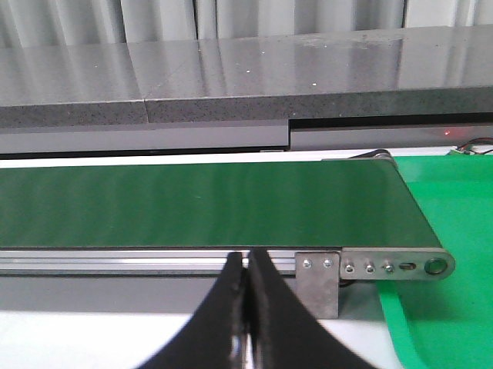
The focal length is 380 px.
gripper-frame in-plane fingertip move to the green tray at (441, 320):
right 152 mm, then down 144 mm
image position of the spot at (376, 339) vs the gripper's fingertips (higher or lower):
lower
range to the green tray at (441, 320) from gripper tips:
257 mm
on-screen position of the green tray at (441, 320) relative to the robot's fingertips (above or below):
below
